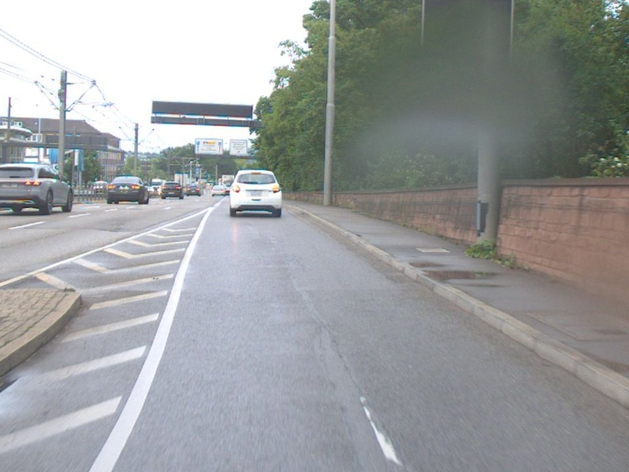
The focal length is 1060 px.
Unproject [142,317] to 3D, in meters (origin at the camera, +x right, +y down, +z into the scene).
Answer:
(-1.77, 0.80, 11.07)

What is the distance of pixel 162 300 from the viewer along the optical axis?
40.8ft

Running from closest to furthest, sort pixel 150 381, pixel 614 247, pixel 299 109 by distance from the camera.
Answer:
1. pixel 150 381
2. pixel 614 247
3. pixel 299 109

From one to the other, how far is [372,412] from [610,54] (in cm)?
1755

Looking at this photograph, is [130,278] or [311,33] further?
[311,33]

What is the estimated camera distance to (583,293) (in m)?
12.3

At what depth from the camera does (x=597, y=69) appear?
23.0m

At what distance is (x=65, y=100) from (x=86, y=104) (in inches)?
59.1

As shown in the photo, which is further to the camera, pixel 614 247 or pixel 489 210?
pixel 489 210

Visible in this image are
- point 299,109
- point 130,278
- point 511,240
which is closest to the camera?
point 130,278

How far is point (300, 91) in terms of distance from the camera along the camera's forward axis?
6851cm

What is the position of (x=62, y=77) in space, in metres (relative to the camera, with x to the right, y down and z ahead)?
(-16.48, -9.87, 69.45)

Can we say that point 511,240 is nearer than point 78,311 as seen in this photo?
No

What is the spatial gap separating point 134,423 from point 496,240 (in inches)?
461

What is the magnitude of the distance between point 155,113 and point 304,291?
223 feet

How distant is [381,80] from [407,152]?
54.7 ft

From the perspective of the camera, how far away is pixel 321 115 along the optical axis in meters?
52.4

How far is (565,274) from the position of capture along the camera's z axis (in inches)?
538

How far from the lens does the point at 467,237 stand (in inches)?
776

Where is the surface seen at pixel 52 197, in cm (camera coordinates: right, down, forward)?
(-800, -112, 3268)

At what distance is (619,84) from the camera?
908 inches

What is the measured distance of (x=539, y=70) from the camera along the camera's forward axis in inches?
915

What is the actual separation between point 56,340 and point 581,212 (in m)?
6.83
